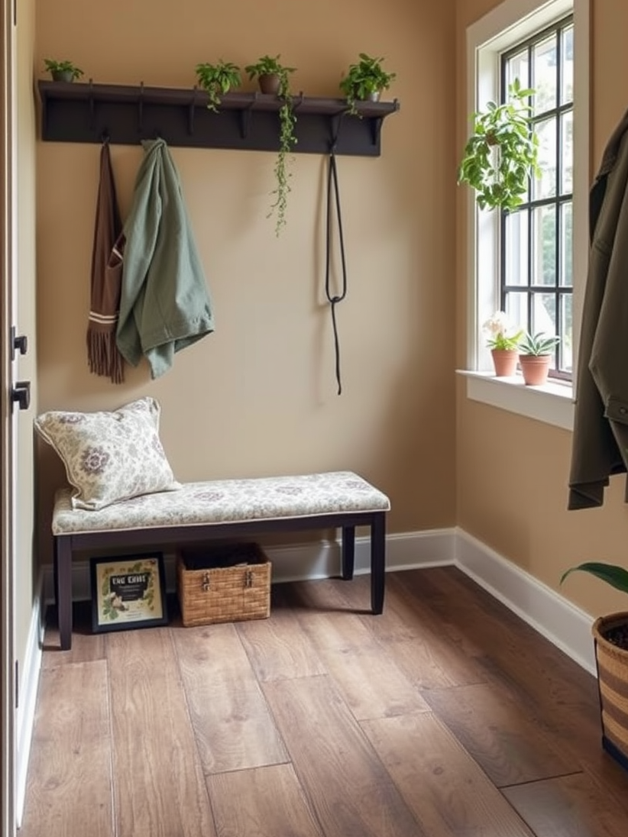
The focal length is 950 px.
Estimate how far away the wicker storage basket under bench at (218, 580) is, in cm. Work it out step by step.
Edge pixels: (177, 585), (271, 585)
True size ≈ 32.3 cm
Size in the image = 271 − 177 = 94 px
Distance from the camera = focal length × true size / size in the image = 950 × 32.3 / 94 = 326.4 cm
